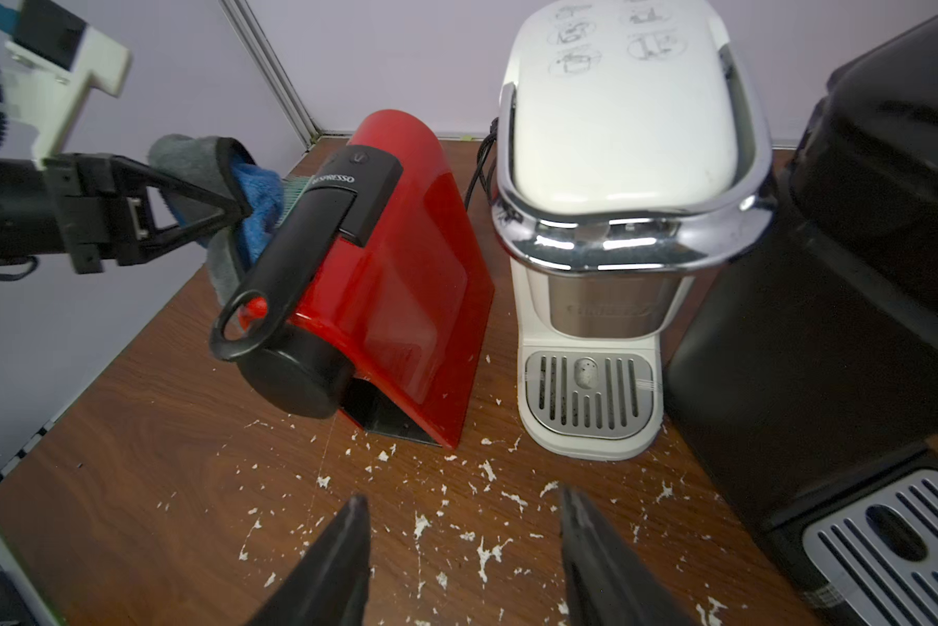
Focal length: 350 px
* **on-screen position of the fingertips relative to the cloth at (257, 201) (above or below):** below
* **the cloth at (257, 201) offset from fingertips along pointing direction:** 245 mm
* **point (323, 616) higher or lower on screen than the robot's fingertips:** lower
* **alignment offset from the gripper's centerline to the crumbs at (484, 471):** 28 mm to the right / 162 mm down
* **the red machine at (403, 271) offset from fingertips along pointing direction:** 164 mm
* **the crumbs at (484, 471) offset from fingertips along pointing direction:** 154 mm
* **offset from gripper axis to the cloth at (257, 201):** 169 mm to the left / 35 mm up
